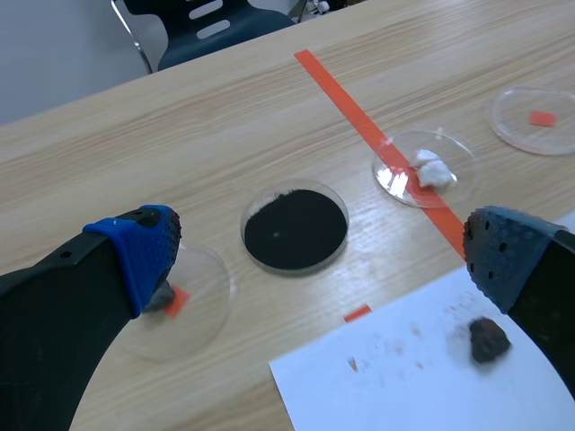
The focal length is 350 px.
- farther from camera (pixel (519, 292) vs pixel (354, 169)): pixel (354, 169)
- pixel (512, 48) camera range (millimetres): 409
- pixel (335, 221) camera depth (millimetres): 297
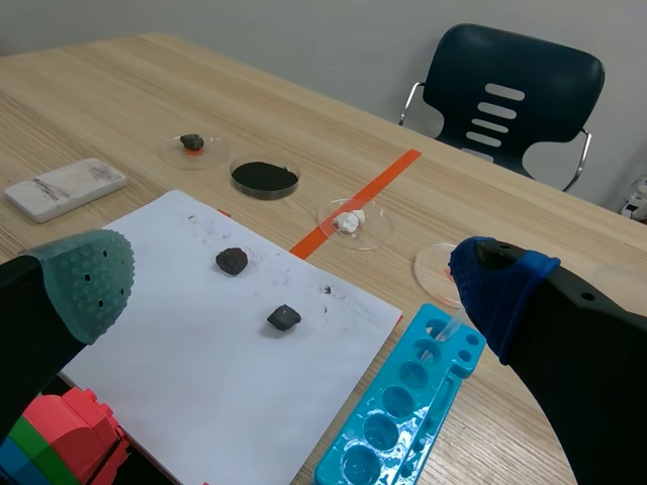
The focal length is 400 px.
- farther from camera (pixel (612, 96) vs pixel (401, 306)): pixel (612, 96)
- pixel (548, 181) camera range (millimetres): 1294
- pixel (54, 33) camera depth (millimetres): 1555
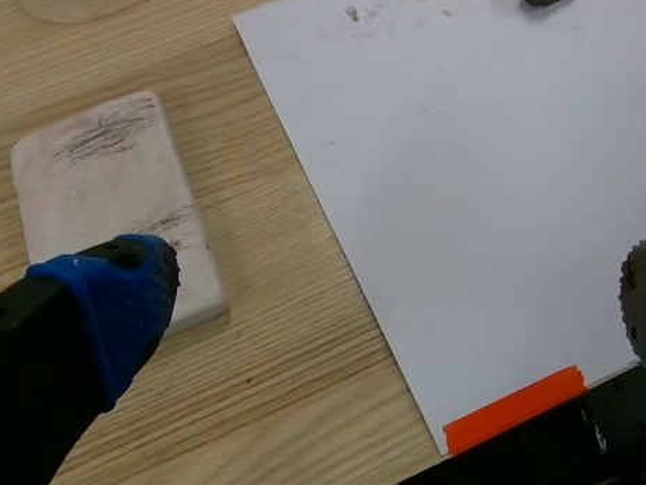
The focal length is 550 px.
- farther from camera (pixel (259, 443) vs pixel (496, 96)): pixel (496, 96)
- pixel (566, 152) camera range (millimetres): 217
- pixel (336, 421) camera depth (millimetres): 185
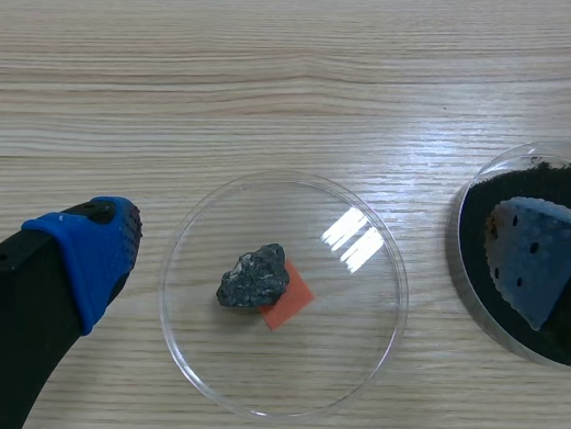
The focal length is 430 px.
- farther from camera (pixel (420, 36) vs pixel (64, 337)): pixel (420, 36)
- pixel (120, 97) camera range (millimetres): 202
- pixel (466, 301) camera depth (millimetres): 176
